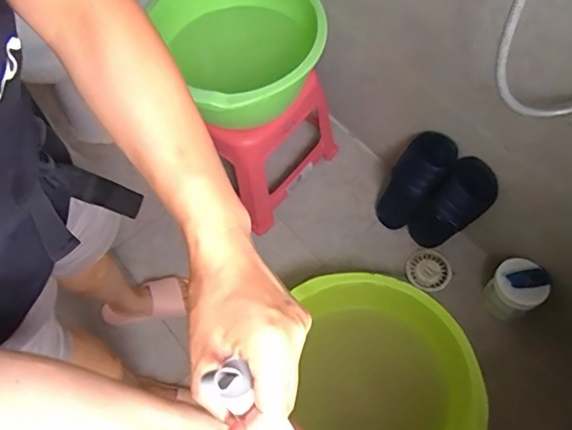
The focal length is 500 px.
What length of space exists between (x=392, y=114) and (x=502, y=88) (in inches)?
20.37

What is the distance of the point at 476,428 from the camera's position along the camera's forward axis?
3.096ft

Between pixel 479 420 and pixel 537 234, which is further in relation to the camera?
pixel 537 234

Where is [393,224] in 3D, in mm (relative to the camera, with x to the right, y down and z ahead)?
(286, 26, 1319)

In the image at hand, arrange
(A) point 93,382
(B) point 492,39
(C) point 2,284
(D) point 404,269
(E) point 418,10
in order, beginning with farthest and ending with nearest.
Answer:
(D) point 404,269 → (E) point 418,10 → (B) point 492,39 → (C) point 2,284 → (A) point 93,382

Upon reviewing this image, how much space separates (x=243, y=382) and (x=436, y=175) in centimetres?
94.1

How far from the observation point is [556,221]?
978 millimetres

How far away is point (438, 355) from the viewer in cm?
102.0

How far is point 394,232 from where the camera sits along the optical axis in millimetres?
1315

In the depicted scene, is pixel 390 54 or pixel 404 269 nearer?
pixel 390 54

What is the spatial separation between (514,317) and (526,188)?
334mm

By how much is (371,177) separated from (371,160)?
2.23 inches

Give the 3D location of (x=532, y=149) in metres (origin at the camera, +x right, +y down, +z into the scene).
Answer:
(0.460, -0.123, 0.927)

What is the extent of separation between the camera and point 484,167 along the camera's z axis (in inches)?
41.80

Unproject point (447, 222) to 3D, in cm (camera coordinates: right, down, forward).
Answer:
(37.2, 1.8, 114.4)

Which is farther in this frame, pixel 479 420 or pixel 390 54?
pixel 390 54

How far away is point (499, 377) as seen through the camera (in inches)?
45.44

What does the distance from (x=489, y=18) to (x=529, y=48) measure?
9.8 centimetres

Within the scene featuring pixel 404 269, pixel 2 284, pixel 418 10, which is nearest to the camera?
pixel 2 284

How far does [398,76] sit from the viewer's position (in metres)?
1.132

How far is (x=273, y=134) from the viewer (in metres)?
1.148

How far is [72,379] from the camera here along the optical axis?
350 mm

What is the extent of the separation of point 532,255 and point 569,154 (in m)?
0.312
